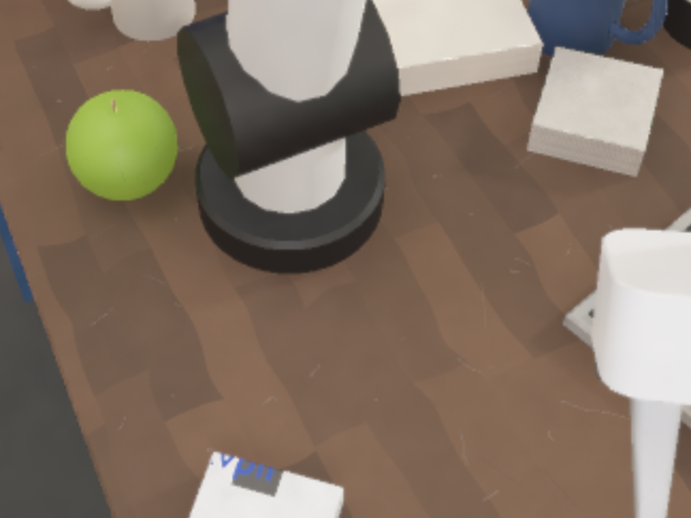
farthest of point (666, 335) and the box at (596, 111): The box at (596, 111)
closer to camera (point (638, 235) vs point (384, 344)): Point (638, 235)
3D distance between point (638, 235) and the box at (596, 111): 0.434 meters
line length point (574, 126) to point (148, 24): 0.326 meters
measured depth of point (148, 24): 0.881 meters
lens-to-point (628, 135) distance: 0.808 meters
